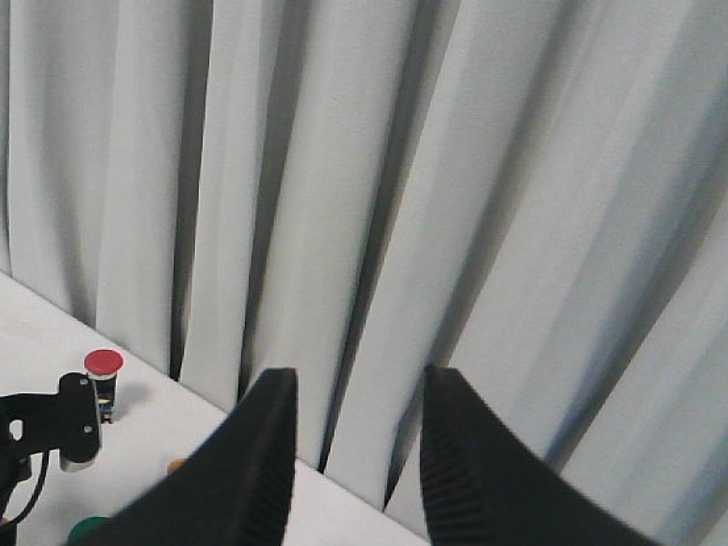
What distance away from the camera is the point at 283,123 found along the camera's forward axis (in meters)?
0.62

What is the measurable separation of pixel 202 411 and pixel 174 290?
0.482 feet

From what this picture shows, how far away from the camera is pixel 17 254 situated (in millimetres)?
875

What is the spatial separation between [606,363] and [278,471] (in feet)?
1.66

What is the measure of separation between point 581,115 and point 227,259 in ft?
1.23

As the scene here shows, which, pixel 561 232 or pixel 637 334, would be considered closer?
pixel 561 232

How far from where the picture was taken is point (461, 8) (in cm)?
46.1

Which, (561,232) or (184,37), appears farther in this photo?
(184,37)

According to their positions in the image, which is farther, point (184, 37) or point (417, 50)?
point (184, 37)

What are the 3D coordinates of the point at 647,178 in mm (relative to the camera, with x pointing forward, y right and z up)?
(455, 197, 66)

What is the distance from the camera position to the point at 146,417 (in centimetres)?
74.0

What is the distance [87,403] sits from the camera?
1.486 feet

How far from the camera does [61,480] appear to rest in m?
0.65

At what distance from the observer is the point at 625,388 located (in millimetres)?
511

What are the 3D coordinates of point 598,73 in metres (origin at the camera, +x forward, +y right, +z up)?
(0.441, 0.159, 0.136)

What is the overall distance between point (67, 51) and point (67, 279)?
0.30 m

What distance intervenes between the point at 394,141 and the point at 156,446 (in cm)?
41.7

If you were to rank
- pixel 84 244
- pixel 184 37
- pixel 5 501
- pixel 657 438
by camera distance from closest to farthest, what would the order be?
pixel 5 501 < pixel 657 438 < pixel 184 37 < pixel 84 244

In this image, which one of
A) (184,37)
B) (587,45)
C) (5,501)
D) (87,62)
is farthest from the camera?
(87,62)

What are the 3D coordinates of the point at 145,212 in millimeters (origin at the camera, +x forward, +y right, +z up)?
(703, -237, 66)

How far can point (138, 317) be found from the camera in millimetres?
793

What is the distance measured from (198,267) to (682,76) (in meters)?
0.48

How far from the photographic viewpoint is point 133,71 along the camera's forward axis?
62.7cm
